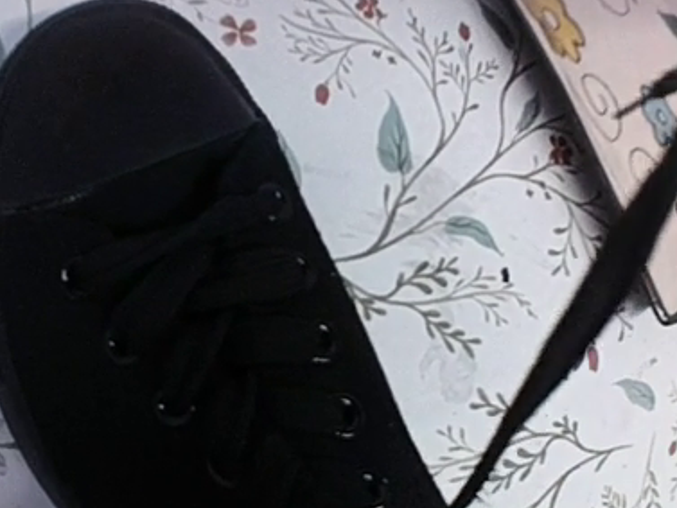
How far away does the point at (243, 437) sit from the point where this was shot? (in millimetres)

I'd estimate 113 millimetres.

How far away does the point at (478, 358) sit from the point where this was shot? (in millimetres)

I'd estimate 205 millimetres.

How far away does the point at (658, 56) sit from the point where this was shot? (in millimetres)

I'd estimate 308 millimetres.

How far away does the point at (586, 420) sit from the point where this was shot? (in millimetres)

I'd estimate 221 millimetres.

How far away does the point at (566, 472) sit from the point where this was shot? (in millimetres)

I'd estimate 211 millimetres.

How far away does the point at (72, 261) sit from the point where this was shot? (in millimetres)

I'd estimate 118 millimetres.

